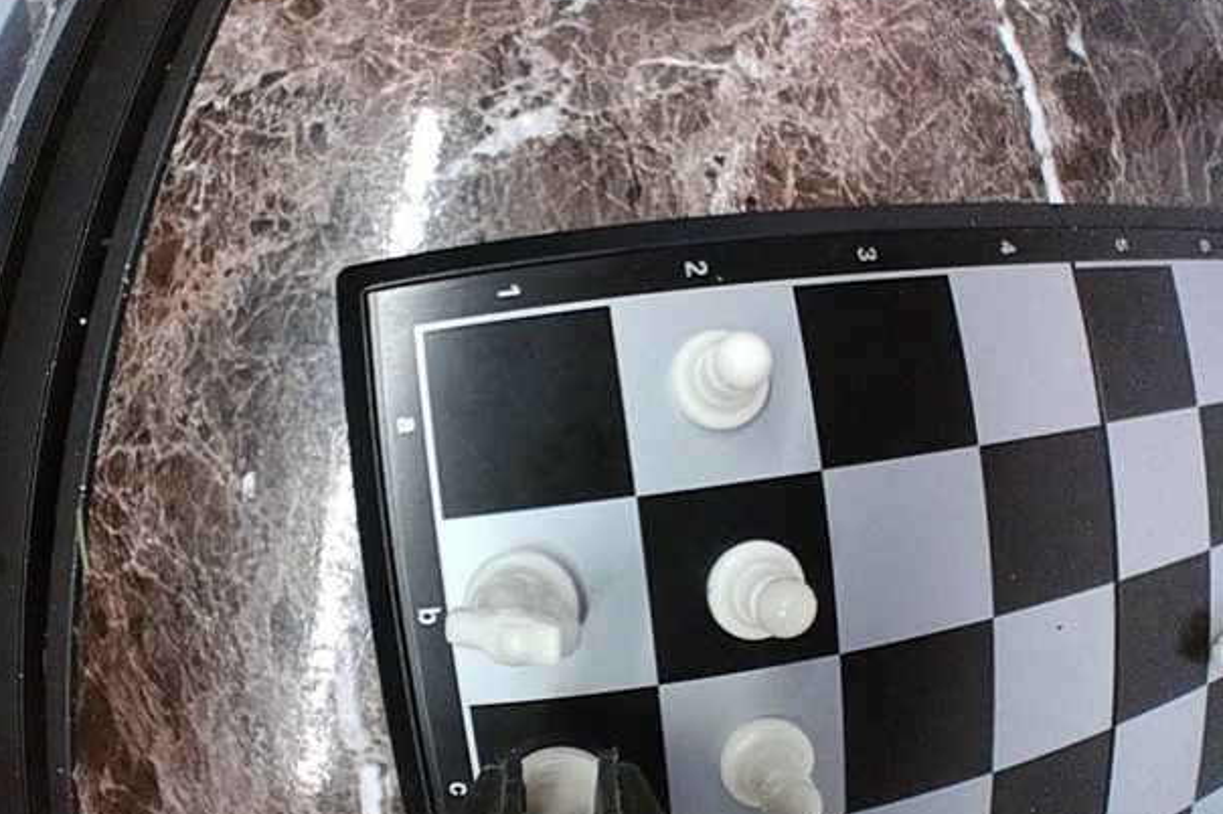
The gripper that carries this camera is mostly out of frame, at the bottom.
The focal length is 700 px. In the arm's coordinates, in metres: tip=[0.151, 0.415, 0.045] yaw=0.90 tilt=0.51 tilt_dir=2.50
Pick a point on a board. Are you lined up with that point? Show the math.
Board: pixel (983, 450)
Where the gripper would land: (558, 793)
Gap right in the image ≈ 0.076 m
Gap up in the image ≈ 0.050 m
Image right, in the arm's axes = (cos(yaw), sin(yaw)) = (cos(0.90), sin(0.90)) = (0.622, 0.783)
Image up, in the arm's axes = (-sin(yaw), cos(yaw)) = (-0.783, 0.622)
Move = gap right * image right + gap up * image up = 0.076 * (0.622, 0.783) + 0.050 * (-0.783, 0.622) = (0.008, 0.091) m
Goal = tip + move = (0.151, 0.415) + (0.008, 0.091) = (0.159, 0.506) m
Length of the move = sqrt(0.008^2 + 0.091^2) = 0.091 m
Lined up (within 0.02 m)? 0.091 >= 0.02, so no
